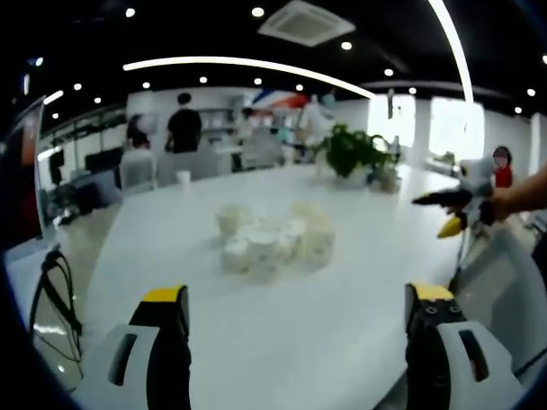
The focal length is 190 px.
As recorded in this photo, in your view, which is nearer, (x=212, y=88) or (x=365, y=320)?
(x=365, y=320)

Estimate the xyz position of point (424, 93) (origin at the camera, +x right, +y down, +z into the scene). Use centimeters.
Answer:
(407.5, -313.2, 339.2)

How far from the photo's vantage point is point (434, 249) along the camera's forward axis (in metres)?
0.361

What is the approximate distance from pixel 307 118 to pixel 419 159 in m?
4.479

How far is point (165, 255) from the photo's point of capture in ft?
1.314

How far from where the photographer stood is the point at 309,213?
0.442 metres

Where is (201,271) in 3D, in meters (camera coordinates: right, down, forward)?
(-0.151, 0.134, 0.359)

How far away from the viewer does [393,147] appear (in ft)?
6.621

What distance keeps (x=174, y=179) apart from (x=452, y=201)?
145.8cm

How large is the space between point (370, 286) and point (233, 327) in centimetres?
24.5

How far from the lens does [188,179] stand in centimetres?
92.2

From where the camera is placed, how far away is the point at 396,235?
17.77 inches

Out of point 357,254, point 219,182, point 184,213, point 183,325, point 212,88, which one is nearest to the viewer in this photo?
point 183,325

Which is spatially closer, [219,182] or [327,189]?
[327,189]

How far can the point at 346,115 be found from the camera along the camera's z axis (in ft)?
18.708

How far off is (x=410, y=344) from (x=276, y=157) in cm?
269.7

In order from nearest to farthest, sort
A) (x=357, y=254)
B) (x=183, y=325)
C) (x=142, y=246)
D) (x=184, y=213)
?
1. (x=183, y=325)
2. (x=357, y=254)
3. (x=142, y=246)
4. (x=184, y=213)

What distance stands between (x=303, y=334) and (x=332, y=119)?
5.837 ft

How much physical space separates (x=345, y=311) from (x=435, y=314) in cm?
23.3

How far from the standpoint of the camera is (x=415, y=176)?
120.8 cm

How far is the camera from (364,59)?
2.990m

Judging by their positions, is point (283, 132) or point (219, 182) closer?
point (219, 182)

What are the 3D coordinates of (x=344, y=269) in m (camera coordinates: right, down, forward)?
(0.140, 0.130, 0.351)
